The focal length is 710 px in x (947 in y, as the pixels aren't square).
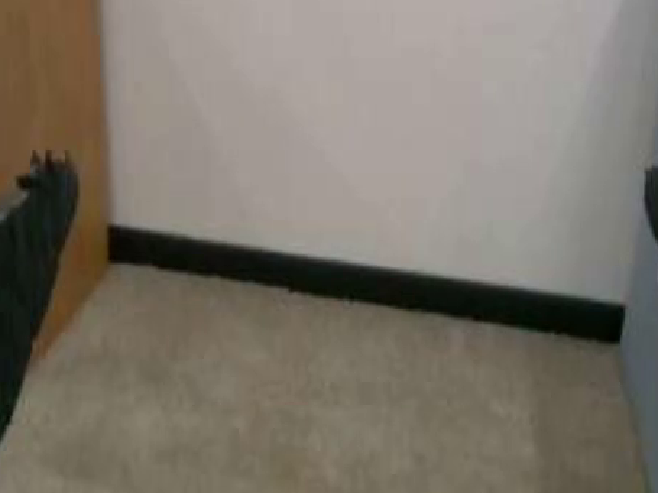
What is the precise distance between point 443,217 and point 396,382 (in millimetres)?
212

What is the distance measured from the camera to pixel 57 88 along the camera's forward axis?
974mm

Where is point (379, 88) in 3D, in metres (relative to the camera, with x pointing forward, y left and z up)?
(1.040, -0.076, 0.177)

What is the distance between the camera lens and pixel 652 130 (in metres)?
0.98

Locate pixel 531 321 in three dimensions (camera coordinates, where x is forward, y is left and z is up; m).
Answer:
(1.105, -0.315, -0.086)

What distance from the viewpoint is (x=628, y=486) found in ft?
2.86

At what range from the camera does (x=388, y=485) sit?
851 millimetres

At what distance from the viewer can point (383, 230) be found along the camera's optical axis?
1.10 meters

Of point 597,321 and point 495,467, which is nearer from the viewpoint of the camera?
point 495,467

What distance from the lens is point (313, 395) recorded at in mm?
963

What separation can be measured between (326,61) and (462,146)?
22.4 cm

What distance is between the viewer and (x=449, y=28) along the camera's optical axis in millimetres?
996

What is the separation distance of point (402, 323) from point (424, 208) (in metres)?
0.14

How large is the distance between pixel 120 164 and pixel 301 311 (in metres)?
0.35

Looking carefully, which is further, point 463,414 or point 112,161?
point 112,161

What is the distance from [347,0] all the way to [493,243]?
1.160 feet

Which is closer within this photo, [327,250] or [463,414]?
[463,414]

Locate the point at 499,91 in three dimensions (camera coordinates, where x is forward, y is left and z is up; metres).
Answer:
(1.009, -0.246, 0.168)

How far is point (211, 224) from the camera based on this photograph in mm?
1155

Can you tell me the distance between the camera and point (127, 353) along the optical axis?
100.4 centimetres

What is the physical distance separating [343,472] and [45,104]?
54.3cm
